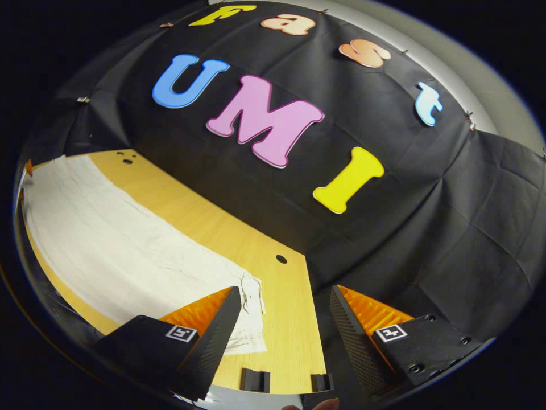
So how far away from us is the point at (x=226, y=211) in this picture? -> 78 cm
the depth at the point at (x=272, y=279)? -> 55 cm
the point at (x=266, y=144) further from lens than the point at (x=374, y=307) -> yes
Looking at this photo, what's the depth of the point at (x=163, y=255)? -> 36 cm
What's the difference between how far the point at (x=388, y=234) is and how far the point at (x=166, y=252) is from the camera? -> 35 cm
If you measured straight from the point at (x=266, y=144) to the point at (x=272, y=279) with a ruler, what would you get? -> 53 cm
